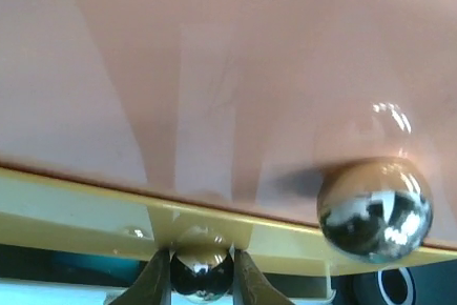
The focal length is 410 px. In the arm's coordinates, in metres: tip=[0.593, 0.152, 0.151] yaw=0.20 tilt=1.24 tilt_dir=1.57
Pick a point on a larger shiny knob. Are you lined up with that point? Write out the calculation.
Larger shiny knob: pixel (374, 208)
Spot straight below the gripper: (203, 251)
Offset right in the image ≈ -0.009 m (measured in the arm's xy plane; from this camera angle, the point appears right of the landing spot)
Offset up in the image ≈ -0.006 m (measured in the arm's xy plane; from this camera angle, the point appears above the landing spot)
Image right, in the arm's axes = (cos(yaw), sin(yaw)) = (cos(0.20), sin(0.20)) = (0.980, 0.199)
Image up, in the arm's axes = (-sin(yaw), cos(yaw)) = (-0.199, 0.980)
Move = offset right × image right + offset up × image up = -0.009 × (0.980, 0.199) + (-0.006) × (-0.199, 0.980) = (-0.008, -0.008) m
Target = tip + move = (0.593, 0.152) + (-0.008, -0.008) = (0.585, 0.144) m
Length of the move = √((-0.008)² + (-0.008)²) = 0.011 m
Lined up (within 0.02 m)? 0.011 < 0.02, so yes
